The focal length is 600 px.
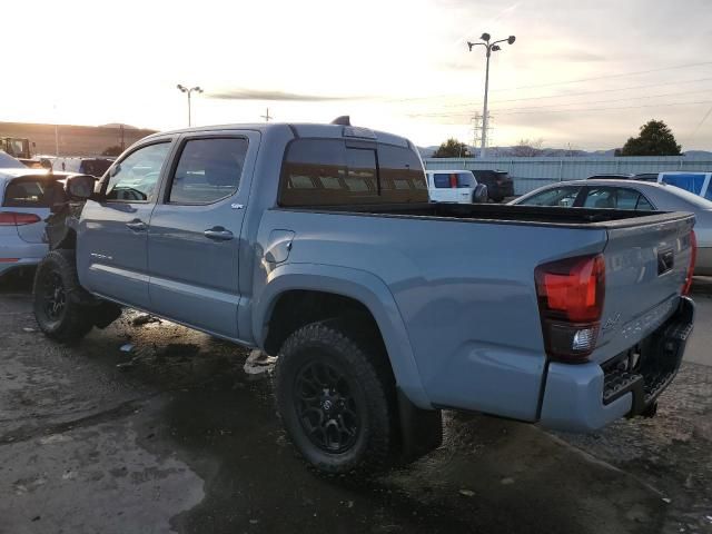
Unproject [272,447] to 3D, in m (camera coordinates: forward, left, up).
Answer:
(3.66, 0.51, -1.10)

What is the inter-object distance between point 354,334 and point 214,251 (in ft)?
3.98

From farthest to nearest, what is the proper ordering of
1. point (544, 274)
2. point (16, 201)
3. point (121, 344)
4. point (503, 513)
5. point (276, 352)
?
point (16, 201) → point (121, 344) → point (276, 352) → point (503, 513) → point (544, 274)

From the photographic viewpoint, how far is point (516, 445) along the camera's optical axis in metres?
3.75

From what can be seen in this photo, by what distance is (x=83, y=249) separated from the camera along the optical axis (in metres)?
5.18

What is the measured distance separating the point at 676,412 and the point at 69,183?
4894 mm

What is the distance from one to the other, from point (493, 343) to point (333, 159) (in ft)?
6.57

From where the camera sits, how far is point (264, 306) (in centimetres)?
344

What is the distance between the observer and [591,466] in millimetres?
3469

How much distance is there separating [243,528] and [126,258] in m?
2.54

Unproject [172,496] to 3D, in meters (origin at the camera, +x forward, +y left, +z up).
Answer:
(3.10, 0.95, -1.19)

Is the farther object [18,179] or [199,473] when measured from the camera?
[18,179]

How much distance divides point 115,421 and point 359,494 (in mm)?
1862

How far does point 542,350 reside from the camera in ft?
7.88

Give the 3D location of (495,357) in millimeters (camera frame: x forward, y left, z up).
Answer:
(2512, -585, -380)

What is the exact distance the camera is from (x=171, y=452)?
11.7ft

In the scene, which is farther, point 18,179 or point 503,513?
point 18,179

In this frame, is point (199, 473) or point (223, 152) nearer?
point (199, 473)

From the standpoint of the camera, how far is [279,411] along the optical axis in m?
3.46

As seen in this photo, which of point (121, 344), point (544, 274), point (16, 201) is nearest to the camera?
point (544, 274)

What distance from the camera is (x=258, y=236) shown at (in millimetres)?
3531

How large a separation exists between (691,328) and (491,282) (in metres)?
1.63

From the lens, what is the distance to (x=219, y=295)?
3826 mm
